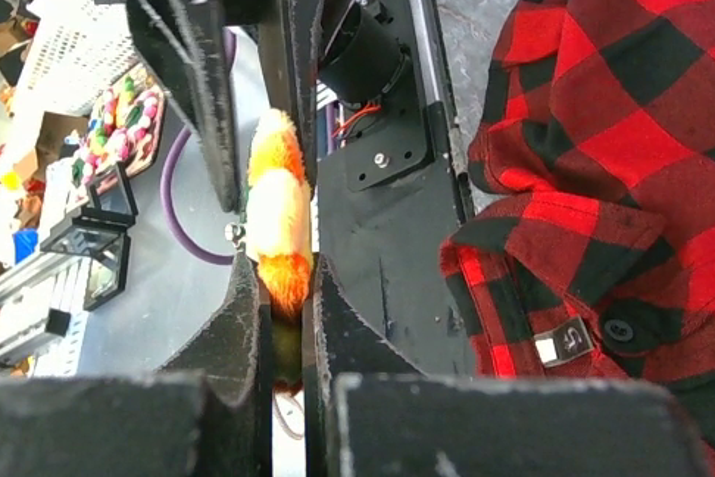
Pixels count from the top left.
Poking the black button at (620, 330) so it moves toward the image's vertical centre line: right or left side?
Right

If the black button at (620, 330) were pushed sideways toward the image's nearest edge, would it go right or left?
Right

